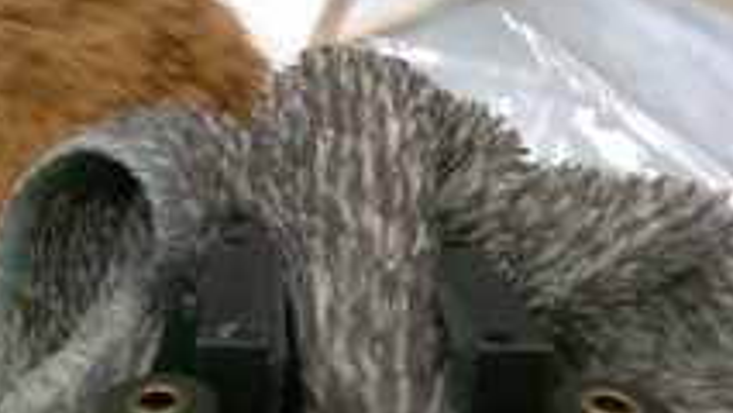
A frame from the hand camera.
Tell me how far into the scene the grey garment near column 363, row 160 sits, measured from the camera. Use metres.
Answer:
0.099 metres
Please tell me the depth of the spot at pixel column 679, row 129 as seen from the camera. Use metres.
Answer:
0.341 metres
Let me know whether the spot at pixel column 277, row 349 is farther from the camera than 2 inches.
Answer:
Yes
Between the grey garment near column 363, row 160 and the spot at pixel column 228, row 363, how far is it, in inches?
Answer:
1.5 inches
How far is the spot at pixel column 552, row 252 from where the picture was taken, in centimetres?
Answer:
10.0 centimetres
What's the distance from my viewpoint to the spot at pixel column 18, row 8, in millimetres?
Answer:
168 millimetres
